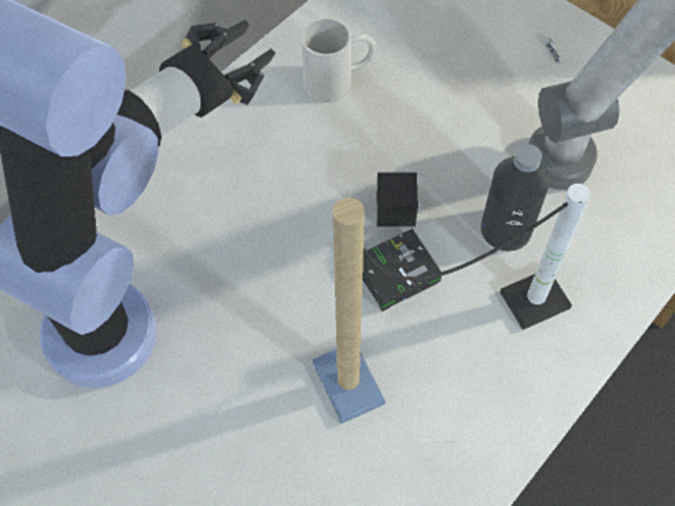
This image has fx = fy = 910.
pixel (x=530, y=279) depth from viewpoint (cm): 112.7
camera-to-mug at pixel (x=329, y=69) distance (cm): 121.5
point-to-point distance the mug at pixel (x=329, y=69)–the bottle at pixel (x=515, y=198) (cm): 32.4
